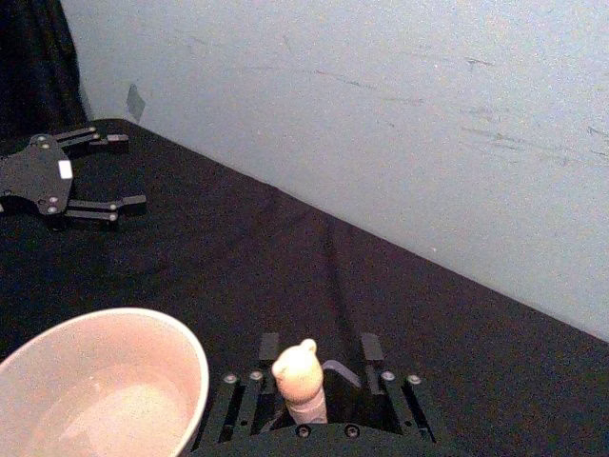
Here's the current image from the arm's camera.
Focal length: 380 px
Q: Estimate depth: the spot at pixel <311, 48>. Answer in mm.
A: The camera is 434 millimeters from the spot at pixel <311, 48>.
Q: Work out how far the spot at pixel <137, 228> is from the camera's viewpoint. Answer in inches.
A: About 18.6 inches.
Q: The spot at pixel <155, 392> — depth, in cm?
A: Around 27.5 centimeters.
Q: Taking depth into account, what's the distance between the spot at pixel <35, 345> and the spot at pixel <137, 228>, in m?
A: I'd say 0.242 meters.
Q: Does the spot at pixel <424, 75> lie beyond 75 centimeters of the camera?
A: no
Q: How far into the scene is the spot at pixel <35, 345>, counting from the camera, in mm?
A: Approximately 244 millimeters.
